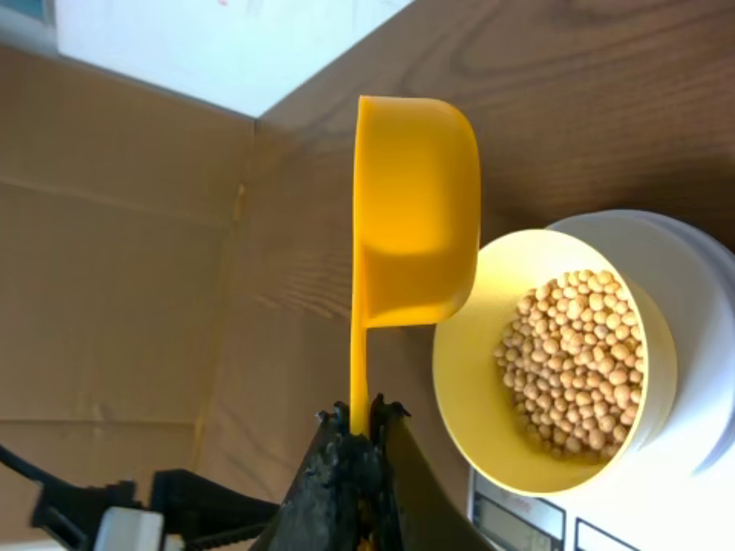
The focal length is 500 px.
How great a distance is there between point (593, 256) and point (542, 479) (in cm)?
10.1

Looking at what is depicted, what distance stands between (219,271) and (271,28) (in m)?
0.47

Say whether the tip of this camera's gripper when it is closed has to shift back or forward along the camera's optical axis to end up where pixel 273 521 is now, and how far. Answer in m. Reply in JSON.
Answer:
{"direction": "back", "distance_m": 0.032}

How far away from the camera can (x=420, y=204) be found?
105mm

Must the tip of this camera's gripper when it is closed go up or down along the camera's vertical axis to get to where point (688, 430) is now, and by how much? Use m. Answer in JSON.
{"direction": "down", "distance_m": 0.030}

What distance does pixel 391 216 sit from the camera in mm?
104

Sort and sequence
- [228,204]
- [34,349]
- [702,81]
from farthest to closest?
[228,204] > [34,349] > [702,81]

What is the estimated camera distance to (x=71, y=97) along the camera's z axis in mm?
803

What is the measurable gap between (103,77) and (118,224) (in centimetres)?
25.2

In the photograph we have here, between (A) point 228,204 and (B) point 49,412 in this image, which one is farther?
(A) point 228,204

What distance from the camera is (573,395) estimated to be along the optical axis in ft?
0.79

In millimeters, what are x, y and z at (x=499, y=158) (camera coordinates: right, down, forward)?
(100, -89, 380)

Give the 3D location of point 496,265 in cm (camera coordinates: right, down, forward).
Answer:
(6.6, -0.5, 25.8)

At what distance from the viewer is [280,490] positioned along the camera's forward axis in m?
0.60

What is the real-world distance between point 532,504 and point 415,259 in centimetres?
23.7

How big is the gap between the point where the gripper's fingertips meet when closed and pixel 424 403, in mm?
324

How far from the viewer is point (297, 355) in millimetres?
623

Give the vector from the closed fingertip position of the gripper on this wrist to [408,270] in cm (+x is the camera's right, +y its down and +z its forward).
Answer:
(1.2, -3.5, 1.0)

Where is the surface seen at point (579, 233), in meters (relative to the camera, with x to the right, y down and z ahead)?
(0.110, -0.022, 0.263)

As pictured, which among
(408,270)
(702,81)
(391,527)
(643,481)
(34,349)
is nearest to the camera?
(391,527)

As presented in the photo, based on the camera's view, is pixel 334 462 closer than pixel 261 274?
Yes

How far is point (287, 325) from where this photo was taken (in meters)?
0.67

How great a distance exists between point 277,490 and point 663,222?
0.54 meters

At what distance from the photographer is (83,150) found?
0.81 meters

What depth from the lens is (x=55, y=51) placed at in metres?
0.79

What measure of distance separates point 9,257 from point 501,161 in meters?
0.78

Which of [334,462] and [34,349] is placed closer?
[334,462]
